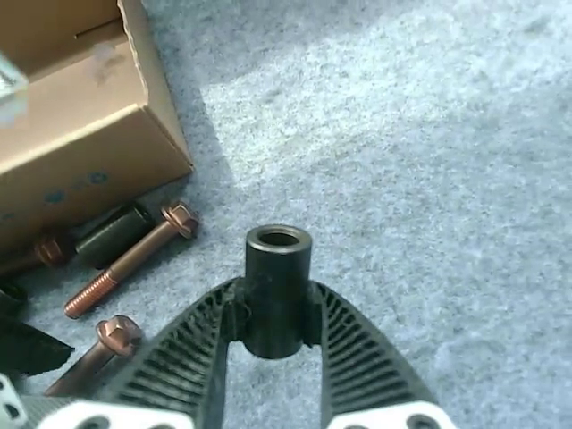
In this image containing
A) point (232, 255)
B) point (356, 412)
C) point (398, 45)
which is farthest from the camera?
point (398, 45)

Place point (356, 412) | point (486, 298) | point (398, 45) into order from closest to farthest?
point (356, 412) → point (486, 298) → point (398, 45)

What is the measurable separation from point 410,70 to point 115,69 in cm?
18.2

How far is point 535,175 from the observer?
178 millimetres

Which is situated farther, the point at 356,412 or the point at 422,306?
the point at 422,306

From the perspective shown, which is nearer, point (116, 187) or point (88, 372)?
point (88, 372)

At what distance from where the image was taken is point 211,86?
23.8 cm

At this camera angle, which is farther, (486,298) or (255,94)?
(255,94)

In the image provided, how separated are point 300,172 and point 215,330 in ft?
0.382

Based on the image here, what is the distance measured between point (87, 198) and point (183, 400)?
0.151 m

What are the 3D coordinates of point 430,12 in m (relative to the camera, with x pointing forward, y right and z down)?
(0.228, 0.075, -0.114)

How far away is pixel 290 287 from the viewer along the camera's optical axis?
10.6cm

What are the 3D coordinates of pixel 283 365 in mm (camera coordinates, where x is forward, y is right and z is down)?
(165, -5, 61)

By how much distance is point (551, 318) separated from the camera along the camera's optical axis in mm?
153

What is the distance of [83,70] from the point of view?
264 millimetres

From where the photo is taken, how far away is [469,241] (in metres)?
0.171

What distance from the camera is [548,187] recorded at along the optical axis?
17.5cm

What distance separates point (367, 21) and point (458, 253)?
146mm

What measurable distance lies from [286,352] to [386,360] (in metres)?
0.034

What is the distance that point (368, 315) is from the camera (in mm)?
167

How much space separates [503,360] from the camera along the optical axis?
15.1 cm

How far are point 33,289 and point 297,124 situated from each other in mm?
159

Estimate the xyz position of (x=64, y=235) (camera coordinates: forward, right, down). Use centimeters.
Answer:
(20.2, -11.6, 1.0)
